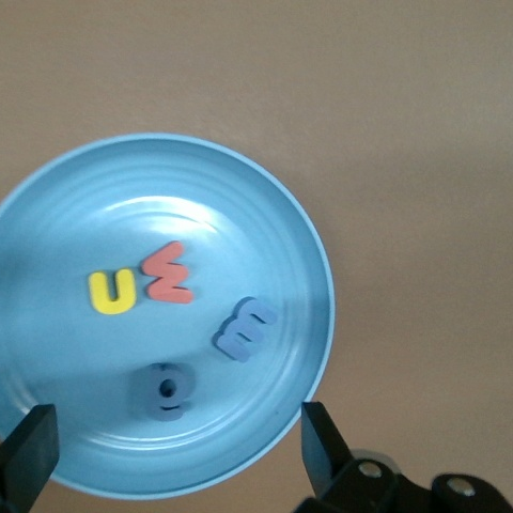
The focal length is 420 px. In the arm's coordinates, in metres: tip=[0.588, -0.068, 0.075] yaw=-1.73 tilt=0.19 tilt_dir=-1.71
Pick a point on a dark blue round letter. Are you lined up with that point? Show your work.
Dark blue round letter: at (165, 390)
Where the gripper would land: (162, 347)
Gap right in the image ≈ 0.000 m
Gap up in the image ≈ -0.026 m
Image right, in the arm's axes = (cos(yaw), sin(yaw)) = (cos(-1.73), sin(-1.73)) = (-0.159, -0.987)
Image up, in the arm's axes = (-sin(yaw), cos(yaw)) = (0.987, -0.159)
Move = gap right × image right + gap up × image up = 0.000 × (-0.159, -0.987) + (-0.026) × (0.987, -0.159) = (-0.026, 0.004) m
Target = tip + move = (0.588, -0.068) + (-0.026, 0.004) = (0.562, -0.064) m
Length of the move = √((-0.026)² + 0.004²) = 0.026 m
Lined up (within 0.02 m)? 0.026 ≥ 0.02, so no
